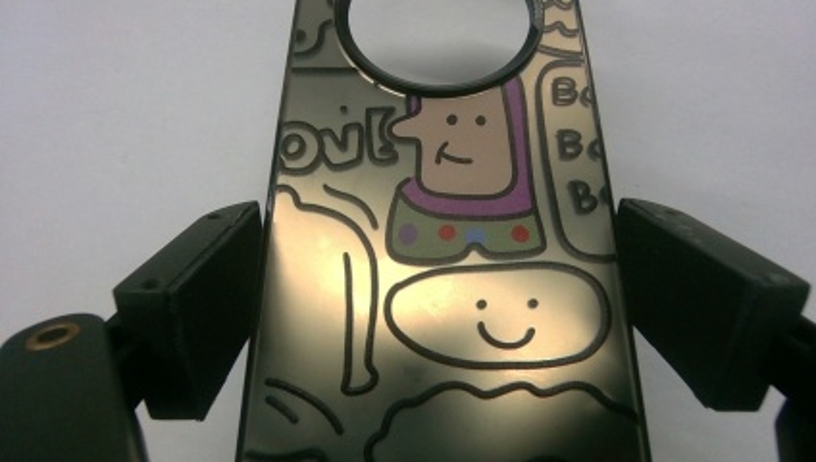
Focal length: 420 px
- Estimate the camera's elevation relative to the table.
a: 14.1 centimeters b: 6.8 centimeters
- a: 14.1 centimeters
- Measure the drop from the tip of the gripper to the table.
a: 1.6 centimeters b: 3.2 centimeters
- b: 3.2 centimeters
